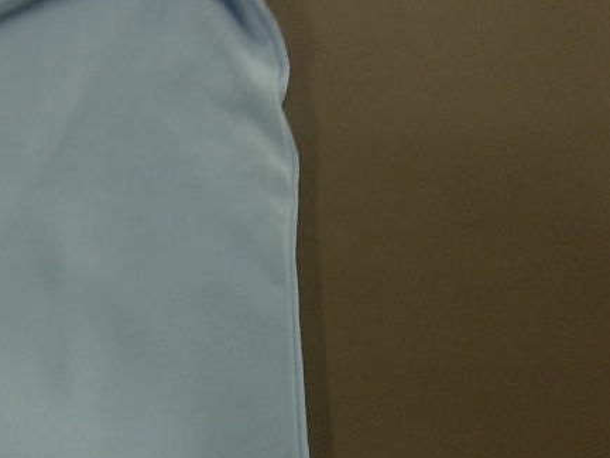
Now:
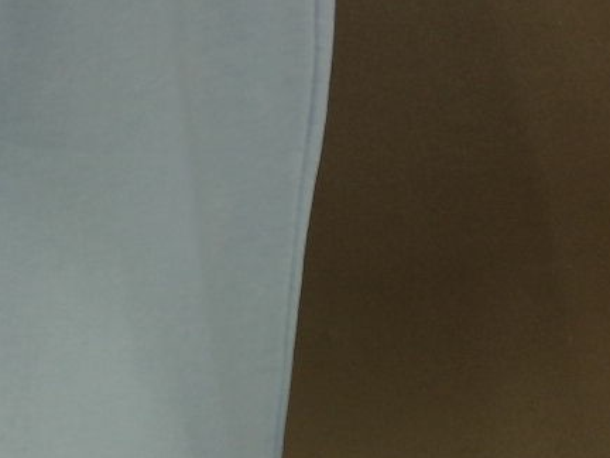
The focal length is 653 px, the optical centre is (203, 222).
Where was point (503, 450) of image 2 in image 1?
out of view
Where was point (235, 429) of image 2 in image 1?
out of view
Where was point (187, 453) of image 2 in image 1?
out of view
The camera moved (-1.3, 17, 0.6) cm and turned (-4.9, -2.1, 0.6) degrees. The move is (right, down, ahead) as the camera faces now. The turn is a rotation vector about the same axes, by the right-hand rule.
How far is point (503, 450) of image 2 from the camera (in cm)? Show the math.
Match in image 1: out of view, so can't triangulate
Depth ≈ 21.6 cm
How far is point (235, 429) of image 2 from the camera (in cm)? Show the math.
Match in image 1: out of view, so can't triangulate
Depth ≈ 21.4 cm
